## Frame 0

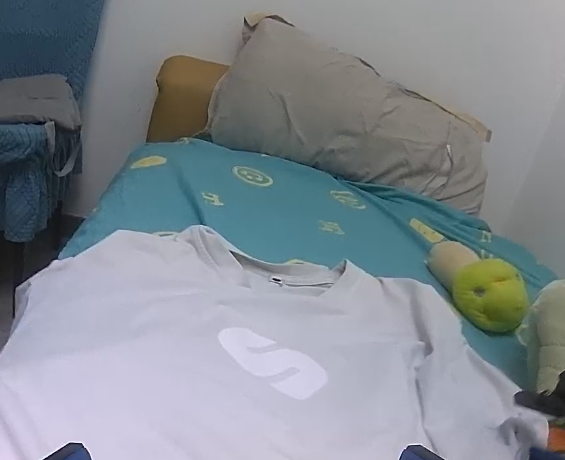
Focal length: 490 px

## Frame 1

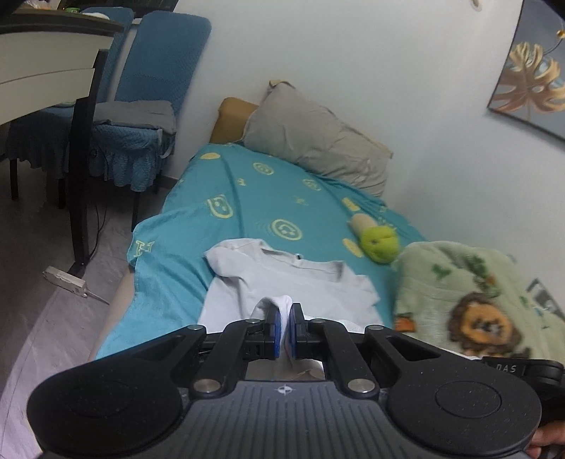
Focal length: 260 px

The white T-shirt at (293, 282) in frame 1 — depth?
44.8 centimetres from the camera.
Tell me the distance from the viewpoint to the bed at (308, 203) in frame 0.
It's 86.4 centimetres away.
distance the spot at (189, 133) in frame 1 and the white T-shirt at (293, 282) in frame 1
Somewhere around 103.5 centimetres.
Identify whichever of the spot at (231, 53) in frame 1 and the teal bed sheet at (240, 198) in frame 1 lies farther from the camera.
Probably the spot at (231, 53) in frame 1.
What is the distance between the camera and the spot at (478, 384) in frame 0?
Around 44.9 centimetres.
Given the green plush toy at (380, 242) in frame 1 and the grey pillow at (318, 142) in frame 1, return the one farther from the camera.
The grey pillow sits farther back.
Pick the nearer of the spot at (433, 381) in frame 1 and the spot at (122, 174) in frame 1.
The spot at (433, 381) in frame 1 sits closer.
